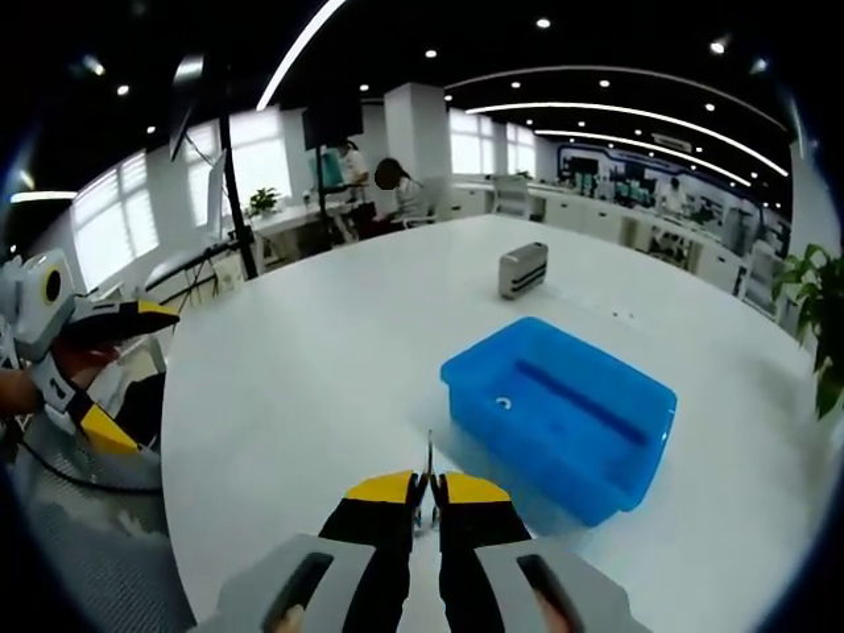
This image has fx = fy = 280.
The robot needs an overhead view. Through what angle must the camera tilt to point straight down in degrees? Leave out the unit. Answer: 61
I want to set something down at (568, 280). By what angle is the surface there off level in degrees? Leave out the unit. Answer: 0
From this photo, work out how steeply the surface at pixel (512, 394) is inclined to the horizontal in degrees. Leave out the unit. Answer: 3
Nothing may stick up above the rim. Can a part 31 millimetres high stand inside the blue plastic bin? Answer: Yep.
